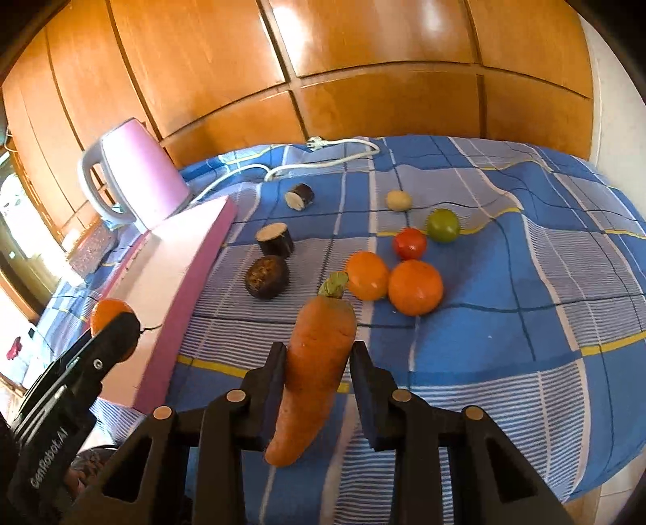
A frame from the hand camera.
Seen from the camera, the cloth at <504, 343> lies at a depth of 5.0 inches.
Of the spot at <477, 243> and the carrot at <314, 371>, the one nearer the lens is the carrot at <314, 371>.
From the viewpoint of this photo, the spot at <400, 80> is 13.5 inches away.
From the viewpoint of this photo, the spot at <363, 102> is 15.5 inches away.
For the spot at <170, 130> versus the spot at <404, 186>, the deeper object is the spot at <170, 130>.
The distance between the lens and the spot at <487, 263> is 6.9 inches.
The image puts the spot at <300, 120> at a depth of 17.6 inches.
